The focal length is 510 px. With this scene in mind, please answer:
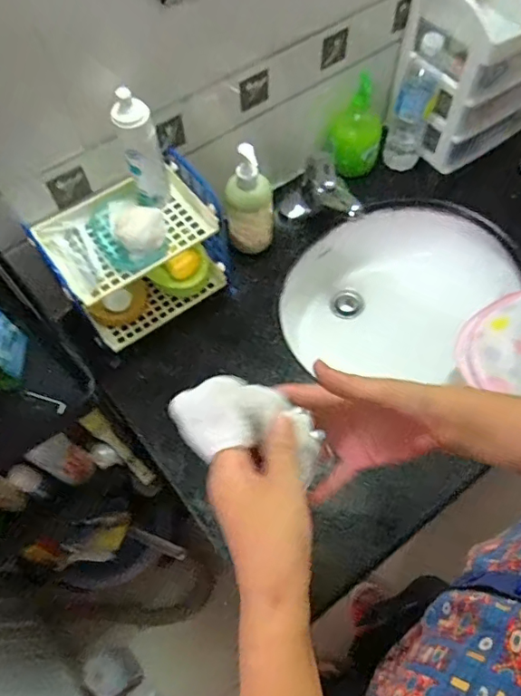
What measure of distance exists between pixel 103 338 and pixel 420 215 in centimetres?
61.2

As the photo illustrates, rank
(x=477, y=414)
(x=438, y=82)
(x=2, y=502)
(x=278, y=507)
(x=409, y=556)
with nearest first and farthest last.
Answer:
1. (x=278, y=507)
2. (x=477, y=414)
3. (x=409, y=556)
4. (x=2, y=502)
5. (x=438, y=82)

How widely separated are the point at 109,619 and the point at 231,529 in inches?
44.47

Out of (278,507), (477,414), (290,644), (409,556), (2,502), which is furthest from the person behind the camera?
(2,502)

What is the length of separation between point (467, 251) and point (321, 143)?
33.7cm

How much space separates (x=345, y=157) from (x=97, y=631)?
1.164 meters

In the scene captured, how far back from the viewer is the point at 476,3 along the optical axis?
2.592ft

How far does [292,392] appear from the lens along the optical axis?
43.9cm

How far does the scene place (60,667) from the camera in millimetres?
981

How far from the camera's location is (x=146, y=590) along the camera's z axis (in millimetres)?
1292

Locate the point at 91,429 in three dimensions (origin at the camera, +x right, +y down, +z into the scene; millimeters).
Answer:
(-286, 138, 850)

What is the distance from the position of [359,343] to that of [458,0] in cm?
56.0

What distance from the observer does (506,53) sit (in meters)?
0.785

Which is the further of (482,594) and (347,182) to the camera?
(347,182)

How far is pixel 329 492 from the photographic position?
1.477 feet

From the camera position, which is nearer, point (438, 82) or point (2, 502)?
point (2, 502)

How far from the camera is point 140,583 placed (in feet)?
4.237

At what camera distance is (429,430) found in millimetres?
411

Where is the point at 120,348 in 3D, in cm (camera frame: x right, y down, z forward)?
(-21.0, 0.2, 76.6)

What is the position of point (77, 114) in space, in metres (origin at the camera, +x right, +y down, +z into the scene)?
(-0.220, -0.279, 0.644)

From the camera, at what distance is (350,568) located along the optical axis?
2.150 feet

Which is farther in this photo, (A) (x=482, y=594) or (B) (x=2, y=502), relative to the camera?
(B) (x=2, y=502)

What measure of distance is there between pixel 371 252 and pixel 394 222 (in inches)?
2.66
